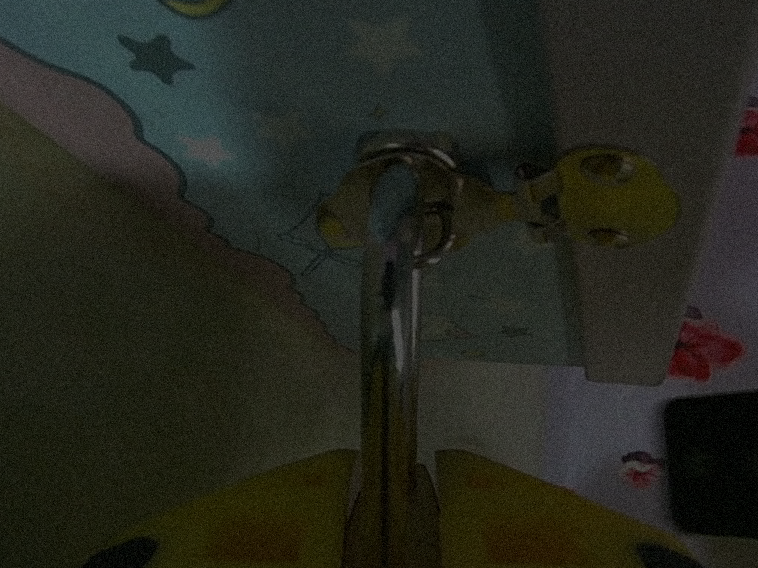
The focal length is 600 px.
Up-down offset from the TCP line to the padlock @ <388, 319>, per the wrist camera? Up: 3.7 centimeters
